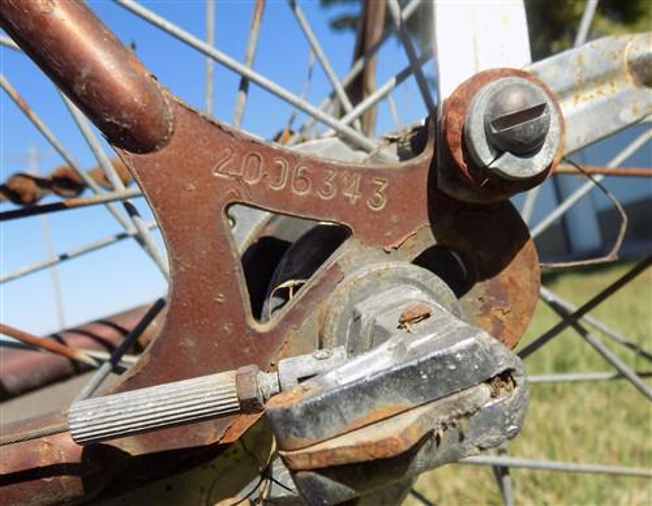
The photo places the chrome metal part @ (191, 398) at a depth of 14.3cm.
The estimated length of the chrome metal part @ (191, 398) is 3.5cm.
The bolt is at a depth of 15.6cm.
